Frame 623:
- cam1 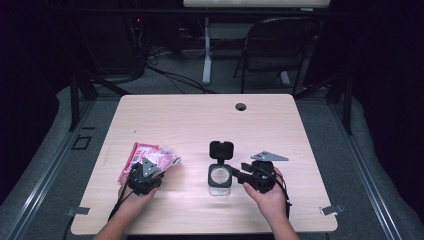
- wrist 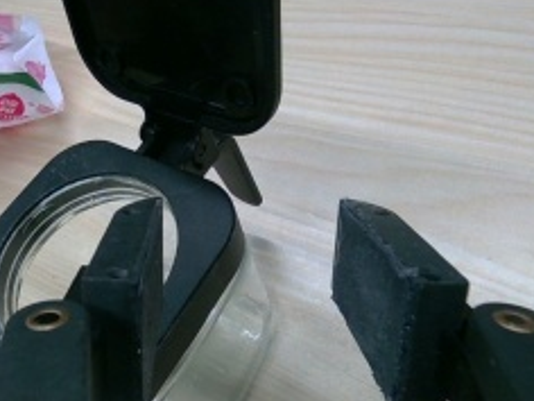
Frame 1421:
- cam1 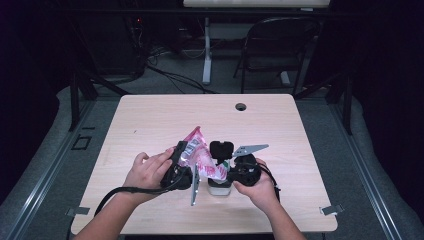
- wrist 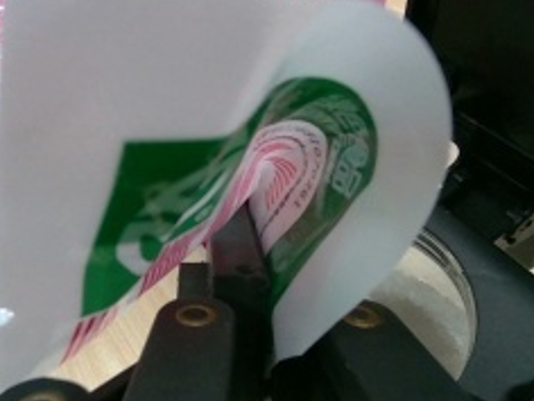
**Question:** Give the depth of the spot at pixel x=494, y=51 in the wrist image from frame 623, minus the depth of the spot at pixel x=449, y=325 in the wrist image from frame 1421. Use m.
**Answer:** 0.139m

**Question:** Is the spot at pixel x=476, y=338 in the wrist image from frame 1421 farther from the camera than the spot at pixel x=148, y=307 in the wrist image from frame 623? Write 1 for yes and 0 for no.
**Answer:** 1

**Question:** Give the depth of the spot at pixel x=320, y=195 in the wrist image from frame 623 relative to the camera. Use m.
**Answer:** 0.229m

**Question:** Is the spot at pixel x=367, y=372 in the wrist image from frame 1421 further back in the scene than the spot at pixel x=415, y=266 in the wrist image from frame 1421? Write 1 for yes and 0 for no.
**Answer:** 0

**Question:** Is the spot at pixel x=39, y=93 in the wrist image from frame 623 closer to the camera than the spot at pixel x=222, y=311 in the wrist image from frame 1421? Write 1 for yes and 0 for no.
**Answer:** 0

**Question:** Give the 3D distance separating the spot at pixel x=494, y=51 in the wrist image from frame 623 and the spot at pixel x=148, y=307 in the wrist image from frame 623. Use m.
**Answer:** 0.246m

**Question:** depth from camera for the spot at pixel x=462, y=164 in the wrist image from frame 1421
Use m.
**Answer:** 0.135m

